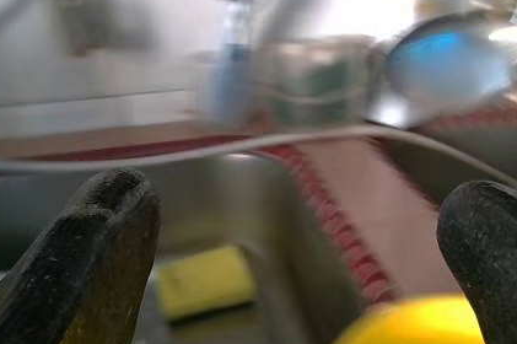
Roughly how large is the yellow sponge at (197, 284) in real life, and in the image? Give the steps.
Actual size ~ 9.7 cm
Opposite edges: (158, 295), (249, 270)
Size in the image = sqrt((249 - 158)**2 + (295 - 270)**2) = 94 px
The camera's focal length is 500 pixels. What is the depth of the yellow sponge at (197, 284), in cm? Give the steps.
Depth = focal length * actual size / size in the image = 500 * 9.7 / 94 = 51.6 cm
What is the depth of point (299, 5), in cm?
55.7
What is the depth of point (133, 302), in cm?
8.7
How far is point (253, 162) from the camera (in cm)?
50.7
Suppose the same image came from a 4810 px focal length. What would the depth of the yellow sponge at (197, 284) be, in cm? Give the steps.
Depth = focal length * actual size / size in the image = 4810 * 9.7 / 94 = 496.4 cm
